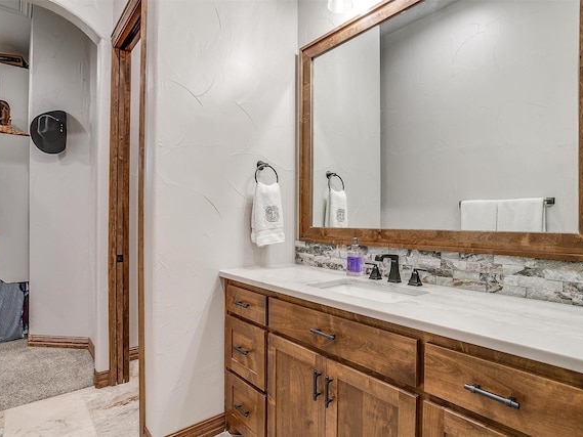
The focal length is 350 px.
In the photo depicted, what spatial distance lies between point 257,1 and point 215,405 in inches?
88.2

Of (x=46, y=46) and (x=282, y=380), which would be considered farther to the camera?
(x=46, y=46)

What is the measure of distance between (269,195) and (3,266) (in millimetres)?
2644

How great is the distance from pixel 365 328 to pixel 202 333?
976 mm

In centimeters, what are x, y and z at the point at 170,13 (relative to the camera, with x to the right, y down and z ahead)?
(-58, -98, 165)

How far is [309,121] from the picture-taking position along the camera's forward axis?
212 cm

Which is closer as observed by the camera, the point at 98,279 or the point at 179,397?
the point at 179,397

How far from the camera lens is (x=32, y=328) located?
116 inches

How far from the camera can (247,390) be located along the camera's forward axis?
5.42 ft

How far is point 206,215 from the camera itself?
178 centimetres

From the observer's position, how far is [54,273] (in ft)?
9.76

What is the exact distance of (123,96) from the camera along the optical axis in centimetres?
235

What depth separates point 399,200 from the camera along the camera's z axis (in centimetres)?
170

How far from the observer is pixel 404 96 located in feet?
5.55

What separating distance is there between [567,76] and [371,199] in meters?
0.90

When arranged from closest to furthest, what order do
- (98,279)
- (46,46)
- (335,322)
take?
(335,322)
(98,279)
(46,46)

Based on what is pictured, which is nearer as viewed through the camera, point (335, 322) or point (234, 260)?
point (335, 322)

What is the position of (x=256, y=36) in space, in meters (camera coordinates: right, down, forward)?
(-0.20, -1.05, 1.98)

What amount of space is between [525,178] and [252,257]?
133 centimetres

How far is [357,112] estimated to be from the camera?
1.92 m

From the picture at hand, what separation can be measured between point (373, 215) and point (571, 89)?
0.91 metres

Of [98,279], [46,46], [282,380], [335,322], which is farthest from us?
[46,46]

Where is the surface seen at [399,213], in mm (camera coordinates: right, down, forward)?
(519, -25, 1685)
